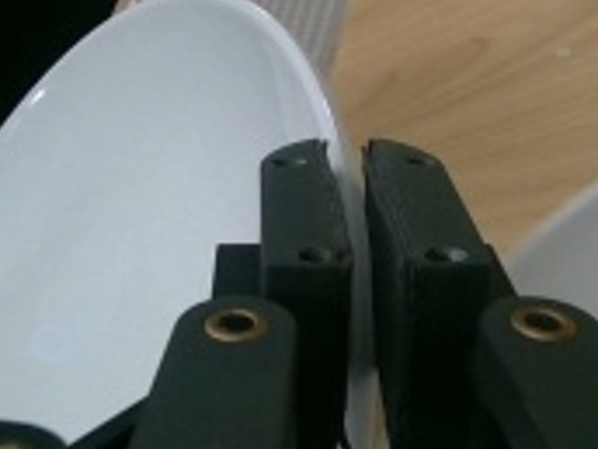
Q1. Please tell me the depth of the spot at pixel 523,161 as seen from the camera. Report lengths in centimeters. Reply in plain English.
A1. Along the camera's viewing axis, the spot at pixel 523,161 is 22.2 cm out.

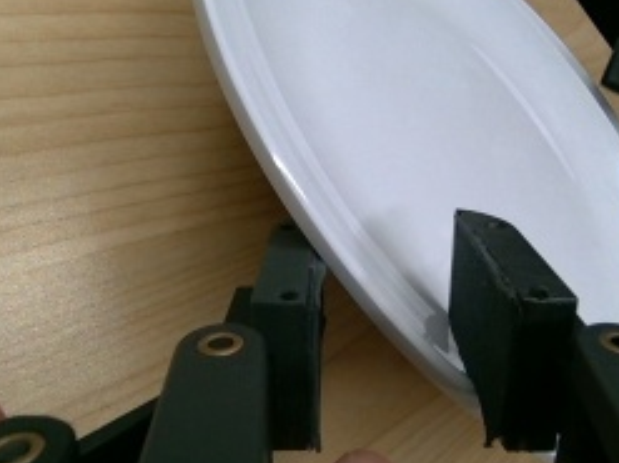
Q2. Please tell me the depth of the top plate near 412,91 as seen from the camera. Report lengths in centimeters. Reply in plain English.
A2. Along the camera's viewing axis, the top plate near 412,91 is 17.6 cm out.

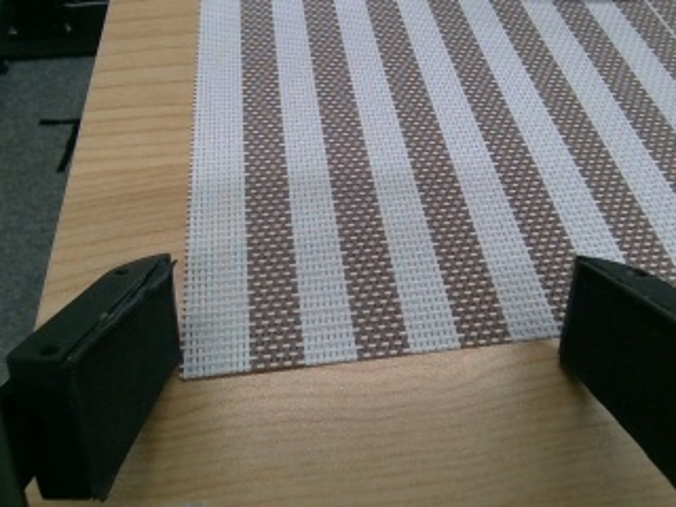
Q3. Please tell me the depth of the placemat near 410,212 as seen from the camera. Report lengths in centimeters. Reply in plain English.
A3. Along the camera's viewing axis, the placemat near 410,212 is 11.7 cm out.

